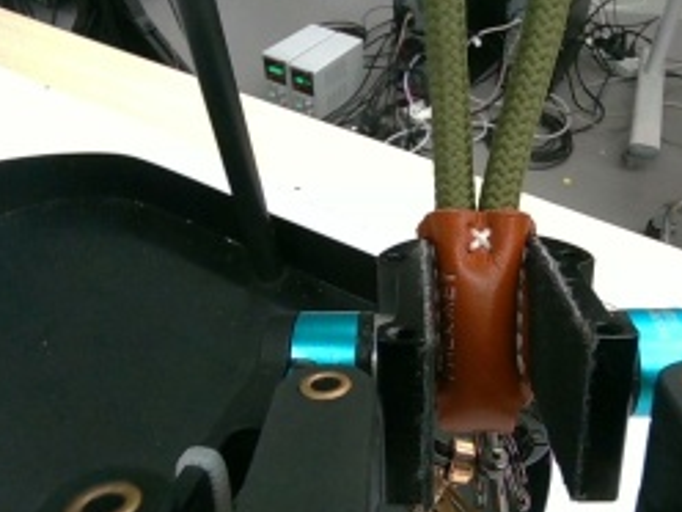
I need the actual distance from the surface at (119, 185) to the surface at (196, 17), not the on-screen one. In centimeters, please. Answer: Roughly 14.9 centimeters in a straight line.
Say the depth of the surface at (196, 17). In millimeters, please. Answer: 182 millimeters from the camera.
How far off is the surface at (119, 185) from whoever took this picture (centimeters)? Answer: 31.0 centimeters or so.
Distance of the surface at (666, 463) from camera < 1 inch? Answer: No.
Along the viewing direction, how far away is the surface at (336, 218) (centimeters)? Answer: It's roughly 31.6 centimeters from the lens.
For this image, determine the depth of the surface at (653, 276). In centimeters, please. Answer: That's 29.4 centimeters.
